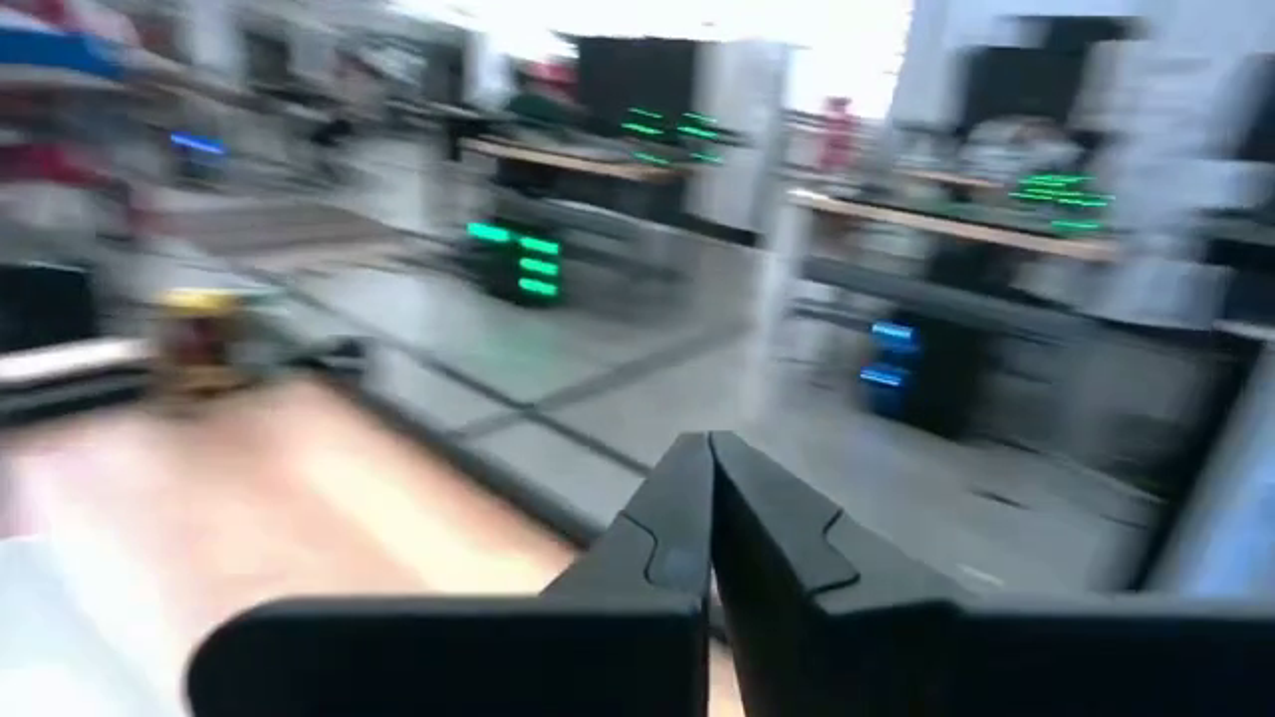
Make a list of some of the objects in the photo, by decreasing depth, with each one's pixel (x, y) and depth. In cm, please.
black computer tower: [516, 259]; 378.7 cm
wooden desk: [638, 172]; 359.3 cm
black monitor: [999, 82]; 320.2 cm
black monitor: [1076, 34]; 305.5 cm
black computer tower: [937, 389]; 304.4 cm
yellow and brown jar: [200, 327]; 64.5 cm
wooden desk: [162, 530]; 46.2 cm

